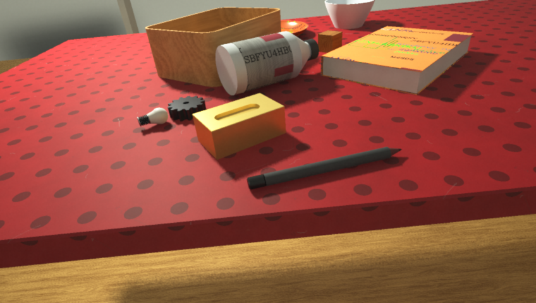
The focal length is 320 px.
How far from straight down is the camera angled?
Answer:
58°
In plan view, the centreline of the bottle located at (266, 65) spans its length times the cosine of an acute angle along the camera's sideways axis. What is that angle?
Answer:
31°
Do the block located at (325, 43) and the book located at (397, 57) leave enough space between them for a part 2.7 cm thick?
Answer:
yes
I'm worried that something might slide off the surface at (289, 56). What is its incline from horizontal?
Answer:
75°
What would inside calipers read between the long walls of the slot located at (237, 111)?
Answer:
1.7 cm
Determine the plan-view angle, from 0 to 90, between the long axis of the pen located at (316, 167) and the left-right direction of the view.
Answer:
15°
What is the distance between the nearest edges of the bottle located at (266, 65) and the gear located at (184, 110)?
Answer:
4.5 cm
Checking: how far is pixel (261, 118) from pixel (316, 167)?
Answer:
8.1 cm
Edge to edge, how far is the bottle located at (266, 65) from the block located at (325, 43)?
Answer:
8.8 cm
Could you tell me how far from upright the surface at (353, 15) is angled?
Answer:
24°
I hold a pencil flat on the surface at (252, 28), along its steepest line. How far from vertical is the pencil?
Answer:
0°
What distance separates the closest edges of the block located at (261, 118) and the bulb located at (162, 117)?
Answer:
6.3 cm
